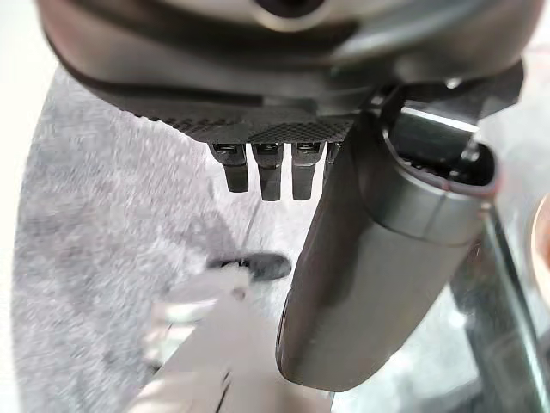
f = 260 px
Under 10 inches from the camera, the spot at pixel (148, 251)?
No
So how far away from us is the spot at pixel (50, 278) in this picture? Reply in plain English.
I'd estimate 19.2 inches.
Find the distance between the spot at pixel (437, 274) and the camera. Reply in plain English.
Its depth is about 2.3 inches.
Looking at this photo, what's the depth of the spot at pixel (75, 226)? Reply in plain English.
The camera is 20.1 inches from the spot at pixel (75, 226).
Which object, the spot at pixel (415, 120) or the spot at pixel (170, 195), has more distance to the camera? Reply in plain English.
Looks like the spot at pixel (170, 195).
